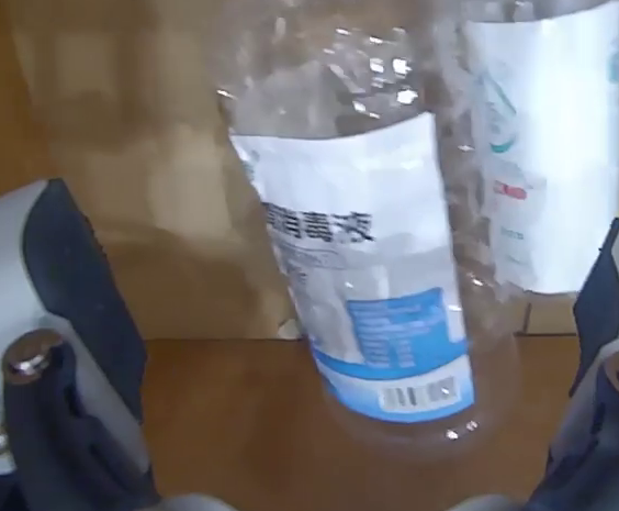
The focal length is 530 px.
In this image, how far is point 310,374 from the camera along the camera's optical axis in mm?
211

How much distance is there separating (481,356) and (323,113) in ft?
0.278

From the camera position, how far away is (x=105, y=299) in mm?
110

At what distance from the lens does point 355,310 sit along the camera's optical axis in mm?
133

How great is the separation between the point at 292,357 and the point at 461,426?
81mm

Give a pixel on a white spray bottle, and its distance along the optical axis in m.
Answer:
(546, 76), 0.121 m

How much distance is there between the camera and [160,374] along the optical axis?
0.716 ft

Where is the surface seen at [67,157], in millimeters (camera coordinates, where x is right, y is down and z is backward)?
(-85, -34, -187)

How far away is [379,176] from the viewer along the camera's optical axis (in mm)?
111

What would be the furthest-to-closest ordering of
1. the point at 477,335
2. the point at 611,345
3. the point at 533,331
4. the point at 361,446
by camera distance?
the point at 533,331, the point at 361,446, the point at 477,335, the point at 611,345

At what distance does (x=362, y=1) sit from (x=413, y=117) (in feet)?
0.085

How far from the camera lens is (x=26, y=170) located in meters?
0.173

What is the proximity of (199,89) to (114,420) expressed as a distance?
11.1cm

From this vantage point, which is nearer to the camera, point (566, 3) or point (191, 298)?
point (566, 3)

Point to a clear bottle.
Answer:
[344, 164]

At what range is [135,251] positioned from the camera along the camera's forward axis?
0.682ft

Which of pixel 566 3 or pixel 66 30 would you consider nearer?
pixel 566 3

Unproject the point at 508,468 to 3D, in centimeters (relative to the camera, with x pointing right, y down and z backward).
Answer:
(6.4, 6.8, -17.0)

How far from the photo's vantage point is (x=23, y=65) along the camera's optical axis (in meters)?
0.169
